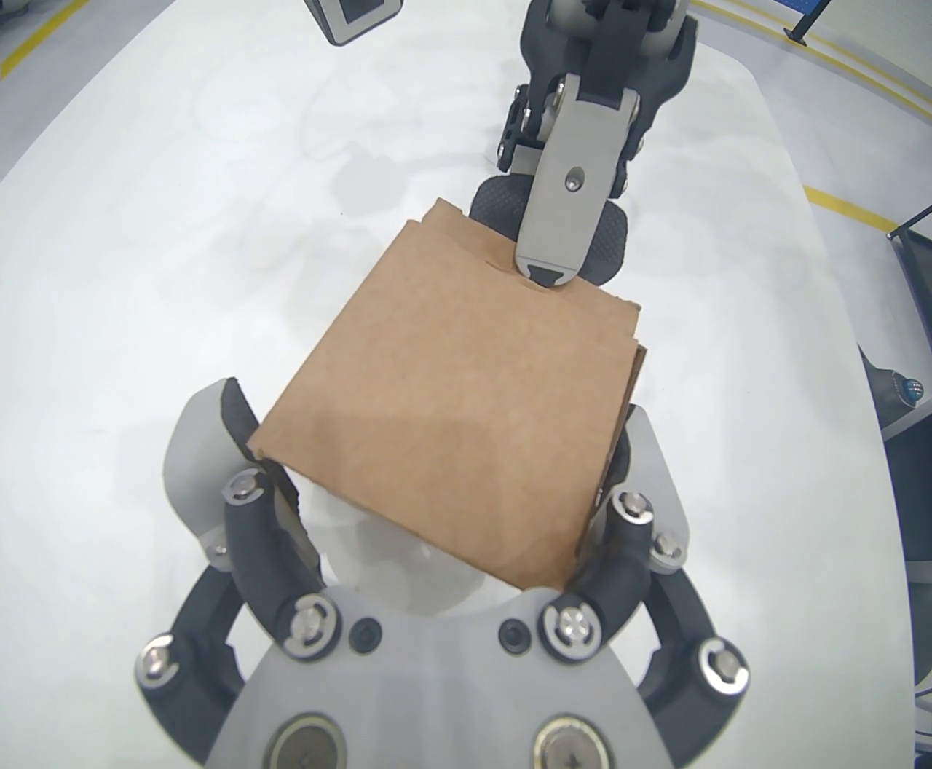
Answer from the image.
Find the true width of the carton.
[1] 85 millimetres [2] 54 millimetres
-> 1
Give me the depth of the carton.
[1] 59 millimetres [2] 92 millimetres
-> 2
